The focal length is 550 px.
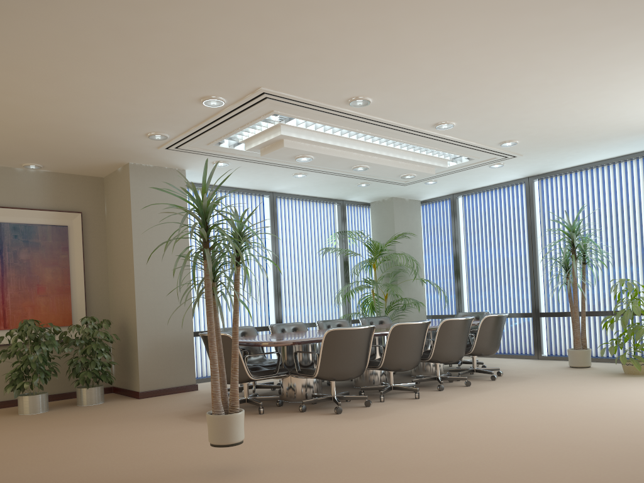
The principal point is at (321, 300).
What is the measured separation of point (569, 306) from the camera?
8.90 m

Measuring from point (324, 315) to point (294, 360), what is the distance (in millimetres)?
3935

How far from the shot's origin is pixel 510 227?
31.7 feet

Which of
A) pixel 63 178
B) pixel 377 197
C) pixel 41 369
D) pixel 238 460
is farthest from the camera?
pixel 377 197

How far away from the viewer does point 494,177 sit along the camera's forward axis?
29.9ft

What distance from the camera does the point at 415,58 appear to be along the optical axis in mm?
4502

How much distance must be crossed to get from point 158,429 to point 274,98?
327cm

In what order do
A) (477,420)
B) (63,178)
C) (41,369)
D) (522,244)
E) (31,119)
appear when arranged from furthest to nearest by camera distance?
(522,244) > (63,178) > (41,369) > (31,119) > (477,420)

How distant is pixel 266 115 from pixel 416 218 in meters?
5.72

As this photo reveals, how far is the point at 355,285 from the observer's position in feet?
35.1

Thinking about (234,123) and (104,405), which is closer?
(234,123)

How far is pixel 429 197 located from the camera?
1059cm

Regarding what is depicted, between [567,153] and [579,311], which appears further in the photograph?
[579,311]

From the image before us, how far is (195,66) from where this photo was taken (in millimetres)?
4450

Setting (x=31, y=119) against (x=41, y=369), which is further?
(x=41, y=369)

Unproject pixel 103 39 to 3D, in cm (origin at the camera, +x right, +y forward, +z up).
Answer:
(-155, 394, 185)

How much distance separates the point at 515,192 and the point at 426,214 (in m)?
1.97

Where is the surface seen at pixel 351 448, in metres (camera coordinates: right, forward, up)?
(0.22, 4.14, -1.11)

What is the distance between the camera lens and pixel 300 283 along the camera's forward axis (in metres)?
9.82

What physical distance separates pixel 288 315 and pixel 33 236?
4.15 m

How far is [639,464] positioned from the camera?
3.43 metres

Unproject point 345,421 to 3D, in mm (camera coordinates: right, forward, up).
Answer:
(218, 5134, -1116)

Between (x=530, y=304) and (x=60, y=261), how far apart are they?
7.31m
